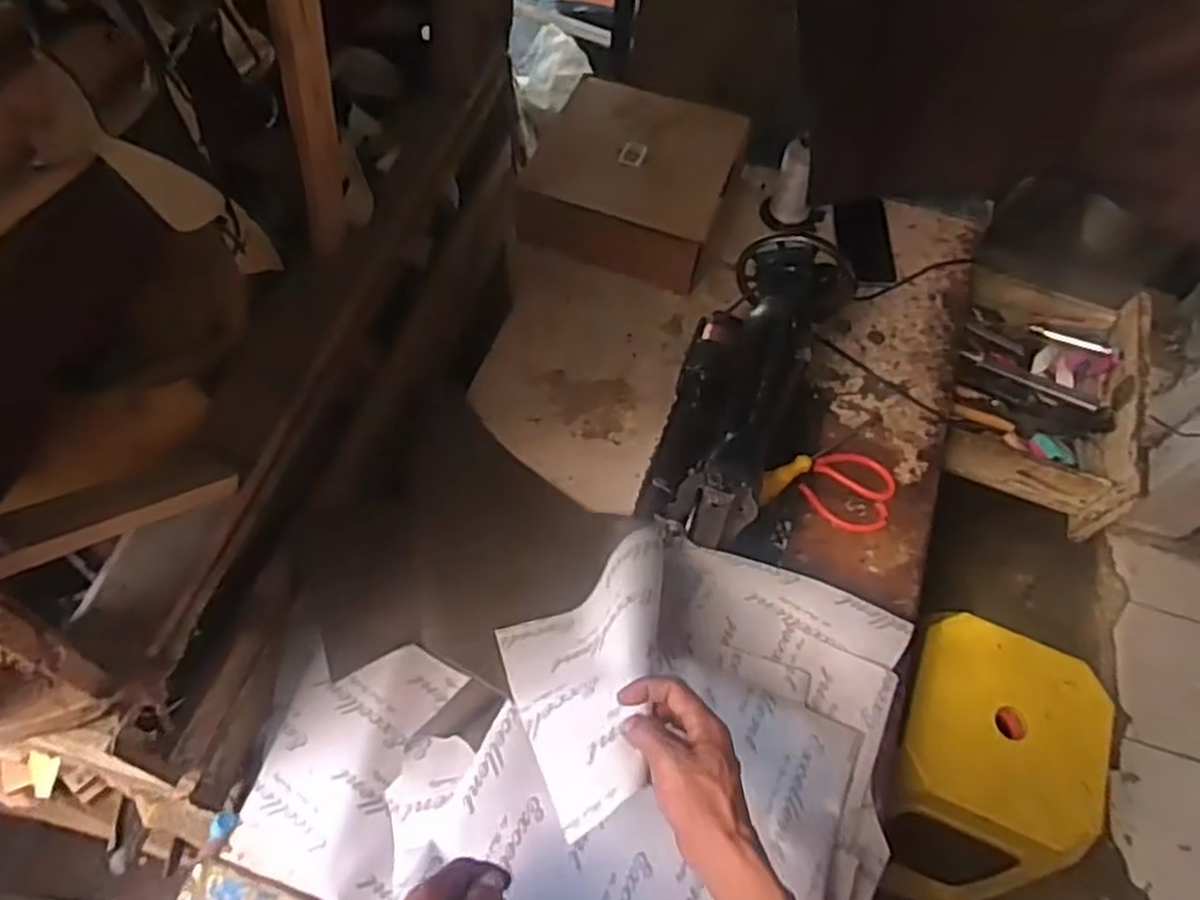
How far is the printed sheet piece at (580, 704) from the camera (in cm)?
68.5
